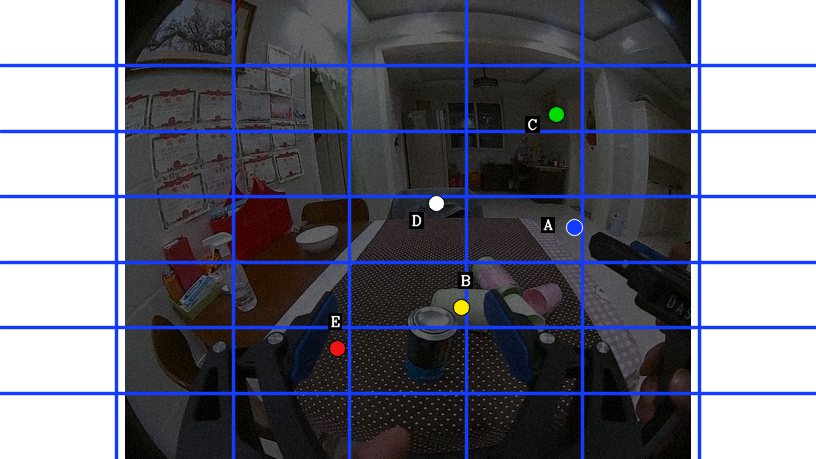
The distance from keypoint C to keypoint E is 4851 millimetres.
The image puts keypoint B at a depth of 346 millimetres.
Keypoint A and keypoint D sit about 2499 millimetres from each other.
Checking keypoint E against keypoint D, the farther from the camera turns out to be keypoint D.
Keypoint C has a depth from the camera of 3082 millimetres.
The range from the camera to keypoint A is 2416 millimetres.
